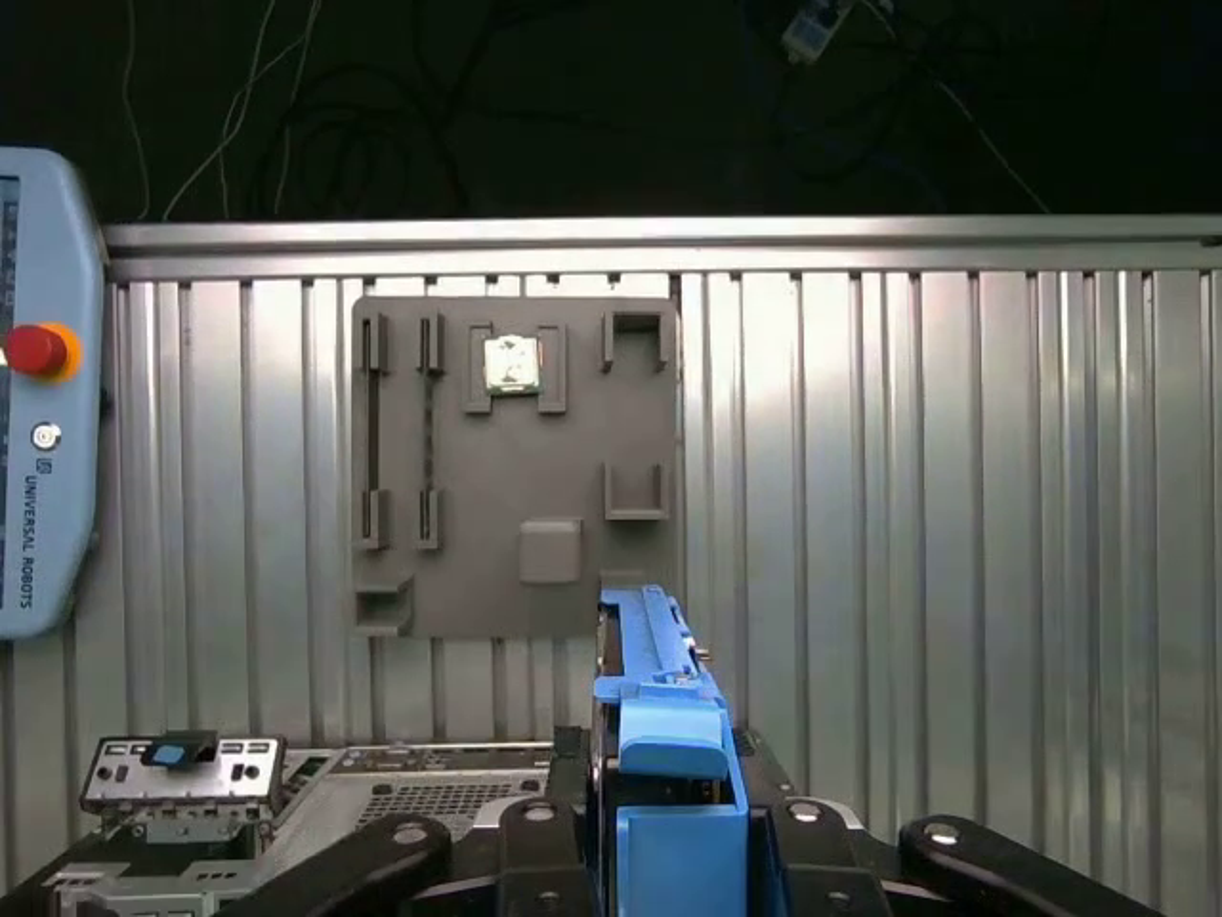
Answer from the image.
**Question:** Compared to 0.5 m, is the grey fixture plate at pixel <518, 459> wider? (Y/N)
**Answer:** N.

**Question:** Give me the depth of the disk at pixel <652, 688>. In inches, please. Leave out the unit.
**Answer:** 5.4

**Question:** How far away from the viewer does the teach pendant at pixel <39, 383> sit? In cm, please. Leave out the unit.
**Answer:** 44.9

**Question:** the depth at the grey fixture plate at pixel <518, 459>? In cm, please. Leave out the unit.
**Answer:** 48.4

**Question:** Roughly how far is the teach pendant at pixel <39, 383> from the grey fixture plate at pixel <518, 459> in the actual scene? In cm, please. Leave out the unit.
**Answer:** 29.0

